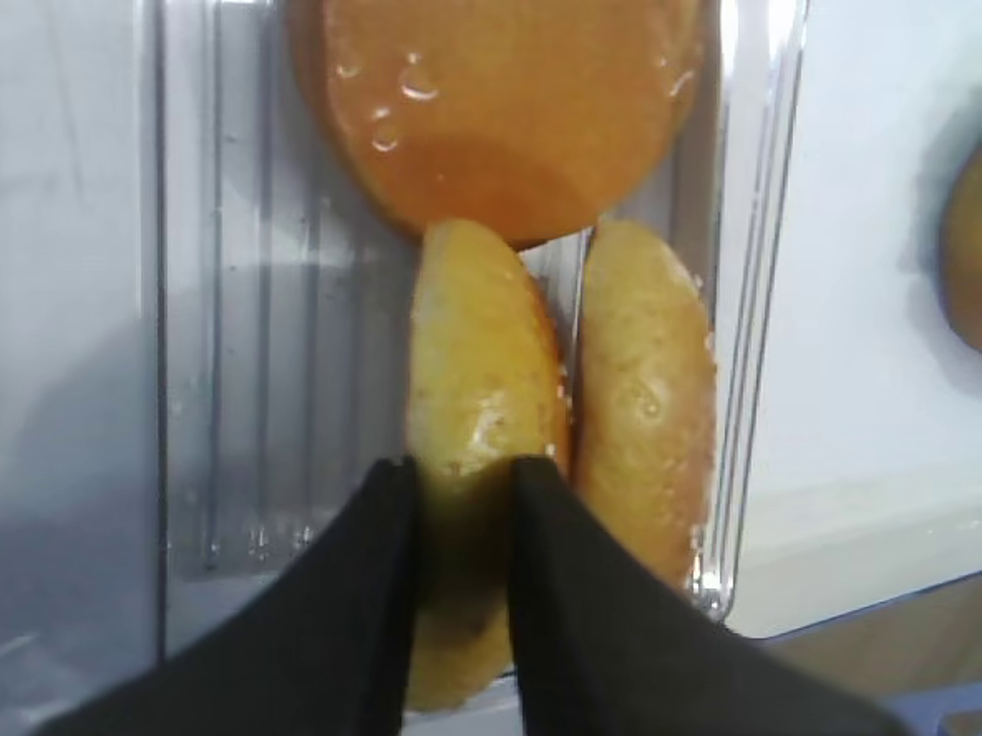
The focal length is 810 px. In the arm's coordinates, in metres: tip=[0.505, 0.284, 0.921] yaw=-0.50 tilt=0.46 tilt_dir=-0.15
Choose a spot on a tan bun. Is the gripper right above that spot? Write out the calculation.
Tan bun: pixel (478, 365)
Spot straight below the gripper: (460, 547)
Offset right in the picture ~ 0.006 m
Offset up in the picture ~ 0.026 m
Picture right, in the arm's axes = (cos(yaw), sin(yaw)) = (cos(-0.50), sin(-0.50)) = (0.878, -0.479)
Picture up, in the arm's axes = (-sin(yaw), cos(yaw)) = (0.479, 0.878)
Move = offset right * picture right + offset up * picture up = 0.006 * (0.878, -0.479) + 0.026 * (0.479, 0.878) = (0.018, 0.020) m
Target = tip + move = (0.505, 0.284) + (0.018, 0.020) = (0.523, 0.304) m
Length of the move = sqrt(0.018**2 + 0.020**2) = 0.027 m
Lined up (within 0.02 m)? 0.027 >= 0.02, so no
